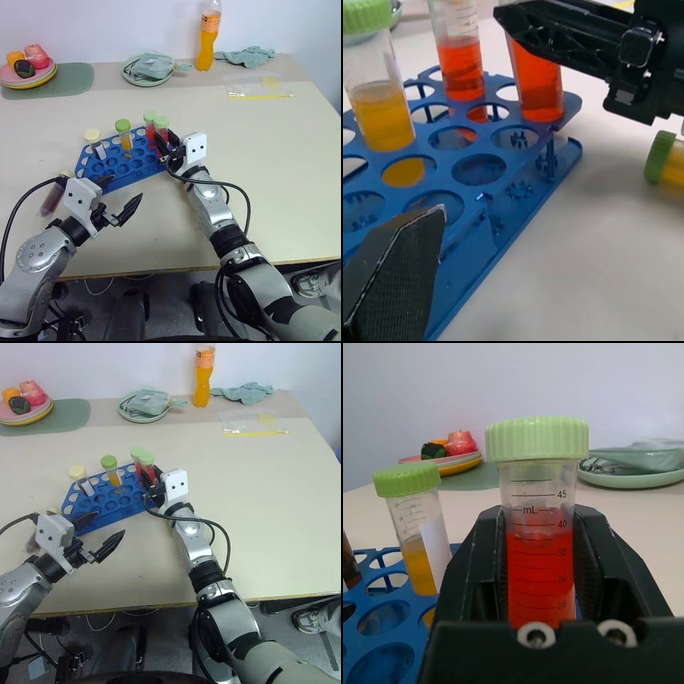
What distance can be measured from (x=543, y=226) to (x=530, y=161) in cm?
4.3

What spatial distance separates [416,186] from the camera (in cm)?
17.4

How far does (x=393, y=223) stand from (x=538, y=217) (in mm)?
140

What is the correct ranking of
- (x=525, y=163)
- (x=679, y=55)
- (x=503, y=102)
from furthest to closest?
(x=503, y=102)
(x=525, y=163)
(x=679, y=55)

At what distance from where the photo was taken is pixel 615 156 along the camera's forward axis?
10.15 inches

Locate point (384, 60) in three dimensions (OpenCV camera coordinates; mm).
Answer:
(-62, -53, 177)

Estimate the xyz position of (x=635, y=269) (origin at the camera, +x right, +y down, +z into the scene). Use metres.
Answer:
(0.063, 0.051, 0.180)

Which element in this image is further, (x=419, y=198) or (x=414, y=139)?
(x=414, y=139)

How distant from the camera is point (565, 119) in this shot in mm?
221

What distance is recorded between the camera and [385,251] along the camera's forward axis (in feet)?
0.23

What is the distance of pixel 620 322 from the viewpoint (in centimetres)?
15.7

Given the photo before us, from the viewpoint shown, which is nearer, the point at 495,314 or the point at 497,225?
the point at 495,314

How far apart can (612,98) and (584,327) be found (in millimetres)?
111

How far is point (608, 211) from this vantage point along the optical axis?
21.5 centimetres

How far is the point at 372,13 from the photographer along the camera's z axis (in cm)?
16.4

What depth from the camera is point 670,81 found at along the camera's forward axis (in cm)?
15.9

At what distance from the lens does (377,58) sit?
174 millimetres

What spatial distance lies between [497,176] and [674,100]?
0.310 ft

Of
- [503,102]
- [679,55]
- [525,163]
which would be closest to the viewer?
[679,55]

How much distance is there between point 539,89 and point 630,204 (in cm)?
9.0

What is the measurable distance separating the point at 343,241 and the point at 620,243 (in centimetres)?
13.7

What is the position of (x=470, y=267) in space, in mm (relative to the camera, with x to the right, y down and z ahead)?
(-20, 45, 165)

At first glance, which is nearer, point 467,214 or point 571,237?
point 467,214
